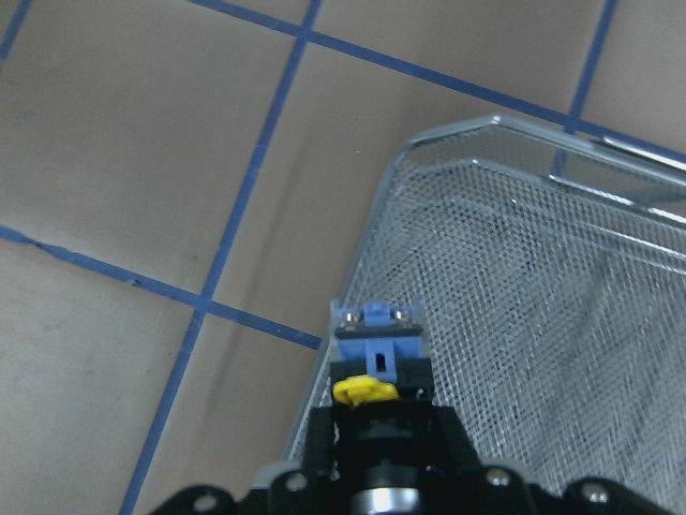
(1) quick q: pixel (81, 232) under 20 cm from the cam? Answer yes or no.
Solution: No.
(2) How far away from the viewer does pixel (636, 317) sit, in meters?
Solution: Looks like 0.382 m.
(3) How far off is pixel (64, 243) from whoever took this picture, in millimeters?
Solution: Close to 402 mm.
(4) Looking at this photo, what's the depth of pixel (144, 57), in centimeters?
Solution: It's about 41.6 cm away.
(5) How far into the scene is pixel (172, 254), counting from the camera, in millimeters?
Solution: Close to 400 mm.
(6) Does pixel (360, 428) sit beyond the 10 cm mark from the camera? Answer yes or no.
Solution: Yes.
